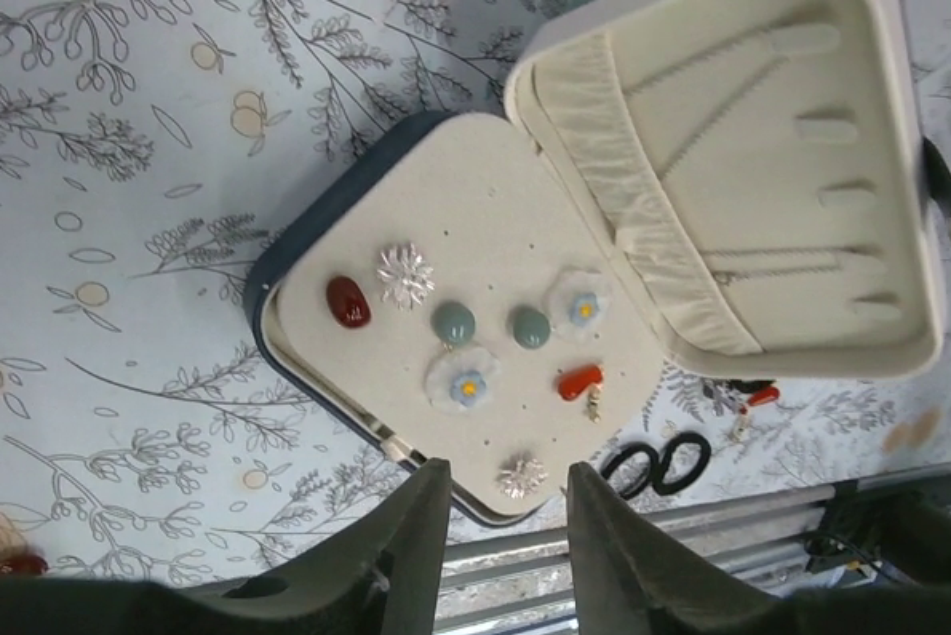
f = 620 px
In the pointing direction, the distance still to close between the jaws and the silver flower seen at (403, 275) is 8 cm.
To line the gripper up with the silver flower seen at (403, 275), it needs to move 3 cm left.
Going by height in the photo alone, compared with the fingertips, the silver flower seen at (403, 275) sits higher.
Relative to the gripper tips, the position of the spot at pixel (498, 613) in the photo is lower.
